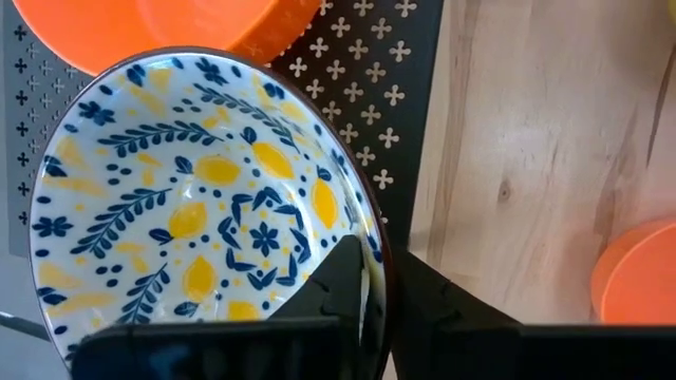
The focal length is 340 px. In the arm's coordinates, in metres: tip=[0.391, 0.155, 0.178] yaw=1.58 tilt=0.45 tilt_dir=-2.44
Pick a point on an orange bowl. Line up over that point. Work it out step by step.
Orange bowl: at (99, 31)
Spot straight below the gripper: (417, 214)
Error right in the image ≈ -0.097 m
Error up in the image ≈ 0.078 m
Image right, in the arm's axes = (cos(yaw), sin(yaw)) = (cos(1.58), sin(1.58)) = (-0.009, 1.000)
Image up, in the arm's axes = (-sin(yaw), cos(yaw)) = (-1.000, -0.009)
Move = error right × image right + error up × image up = -0.097 × (-0.009, 1.000) + 0.078 × (-1.000, -0.009) = (-0.077, -0.098) m
New position = tip + move = (0.391, 0.155) + (-0.077, -0.098) = (0.314, 0.057) m
Distance to move = √((-0.077)² + (-0.098)²) = 0.125 m
Already lined up (within 0.02 m)? 0.125 ≥ 0.02, so no
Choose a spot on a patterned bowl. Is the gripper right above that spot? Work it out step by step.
Patterned bowl: at (203, 194)
Spot straight below the gripper: (417, 214)
Error right in the image ≈ -0.073 m
Error up in the image ≈ 0.018 m
Image right, in the arm's axes = (cos(yaw), sin(yaw)) = (cos(1.58), sin(1.58)) = (-0.009, 1.000)
Image up, in the arm's axes = (-sin(yaw), cos(yaw)) = (-1.000, -0.009)
Move = error right × image right + error up × image up = -0.073 × (-0.009, 1.000) + 0.018 × (-1.000, -0.009) = (-0.017, -0.073) m
New position = tip + move = (0.391, 0.155) + (-0.017, -0.073) = (0.374, 0.082) m
Distance to move = √((-0.017)² + (-0.073)²) = 0.075 m
Lined up (within 0.02 m)? 0.075 ≥ 0.02, so no
